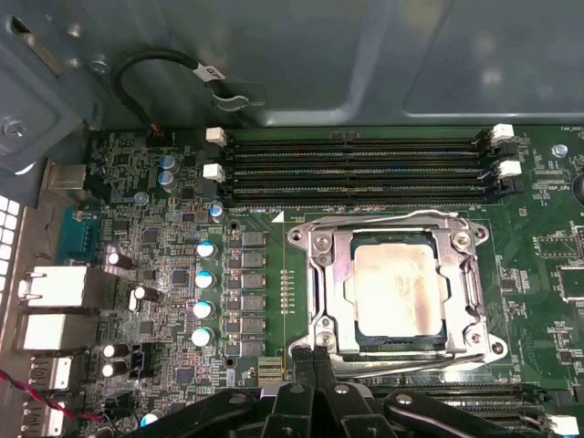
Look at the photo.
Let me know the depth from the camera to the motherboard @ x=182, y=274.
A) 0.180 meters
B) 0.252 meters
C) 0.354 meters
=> A)
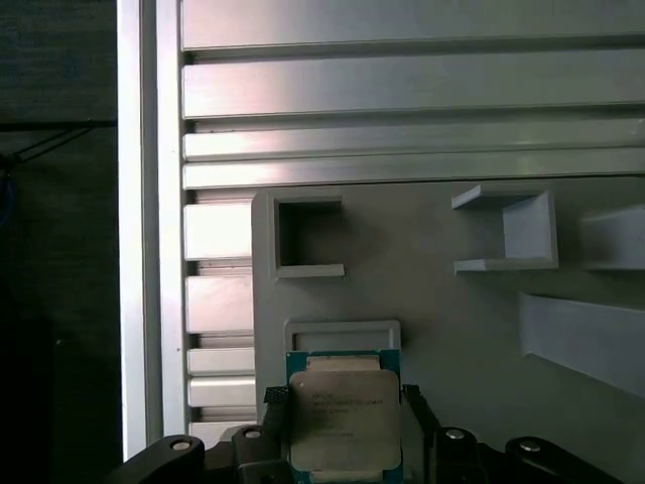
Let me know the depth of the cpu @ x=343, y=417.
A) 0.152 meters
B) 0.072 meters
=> A)
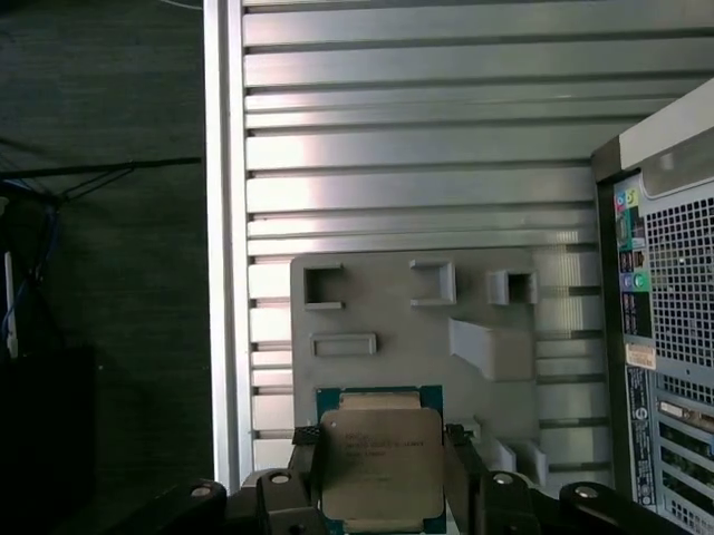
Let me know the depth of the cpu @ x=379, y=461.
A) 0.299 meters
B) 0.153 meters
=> B)
